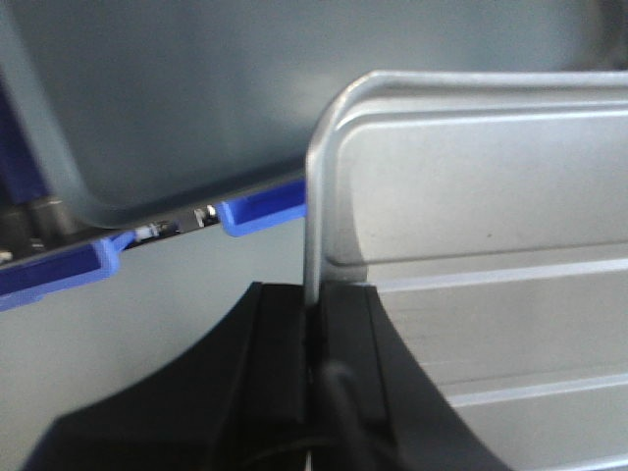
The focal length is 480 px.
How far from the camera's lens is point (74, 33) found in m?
0.283

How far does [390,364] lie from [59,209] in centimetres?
26.5

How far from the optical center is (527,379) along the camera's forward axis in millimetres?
178

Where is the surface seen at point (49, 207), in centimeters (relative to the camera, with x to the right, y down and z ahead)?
(-15.1, -0.4, 29.1)

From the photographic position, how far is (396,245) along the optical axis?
14.3cm

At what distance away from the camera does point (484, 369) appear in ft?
0.565

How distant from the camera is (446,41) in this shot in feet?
1.008

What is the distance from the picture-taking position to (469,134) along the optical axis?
0.450ft

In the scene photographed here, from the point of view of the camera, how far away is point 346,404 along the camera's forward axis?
0.244ft

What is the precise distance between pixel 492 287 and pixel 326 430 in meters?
0.103

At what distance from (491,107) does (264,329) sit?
90 mm

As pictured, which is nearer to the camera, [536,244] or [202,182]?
[536,244]

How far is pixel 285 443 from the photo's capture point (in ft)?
0.234

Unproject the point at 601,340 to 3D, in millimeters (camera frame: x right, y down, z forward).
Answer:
(110, 47, 179)

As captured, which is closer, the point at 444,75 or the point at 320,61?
the point at 444,75

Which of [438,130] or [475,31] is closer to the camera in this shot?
[438,130]

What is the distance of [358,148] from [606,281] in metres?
0.103
